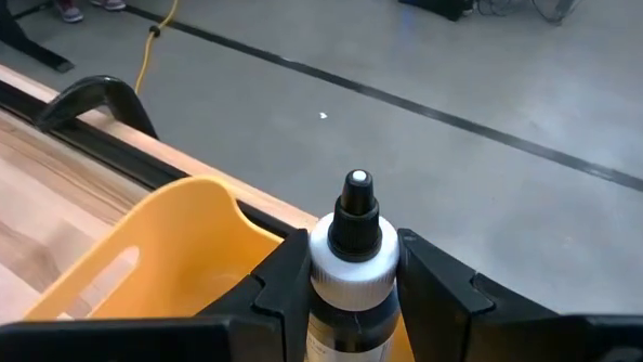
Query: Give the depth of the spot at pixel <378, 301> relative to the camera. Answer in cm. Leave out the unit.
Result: 9.3
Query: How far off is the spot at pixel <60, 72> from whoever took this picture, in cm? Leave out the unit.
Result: 183.2
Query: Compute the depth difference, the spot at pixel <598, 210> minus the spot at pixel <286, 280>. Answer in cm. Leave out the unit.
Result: 127.2
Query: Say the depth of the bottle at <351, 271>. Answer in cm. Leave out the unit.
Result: 8.9
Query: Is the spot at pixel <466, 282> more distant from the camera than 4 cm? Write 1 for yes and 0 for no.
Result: 1
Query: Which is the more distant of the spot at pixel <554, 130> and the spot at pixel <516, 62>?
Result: spot at pixel <516, 62>
